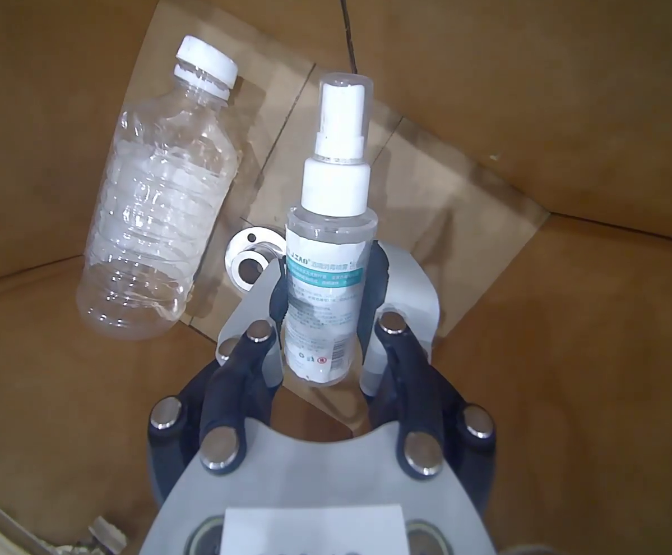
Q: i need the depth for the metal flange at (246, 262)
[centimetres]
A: 18.9
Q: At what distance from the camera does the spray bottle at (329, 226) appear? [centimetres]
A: 9.2
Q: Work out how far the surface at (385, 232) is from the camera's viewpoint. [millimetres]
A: 173
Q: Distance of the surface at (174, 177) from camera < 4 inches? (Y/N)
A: N
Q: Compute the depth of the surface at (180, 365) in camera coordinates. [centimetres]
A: 20.4
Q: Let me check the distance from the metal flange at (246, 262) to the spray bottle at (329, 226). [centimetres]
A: 11.5
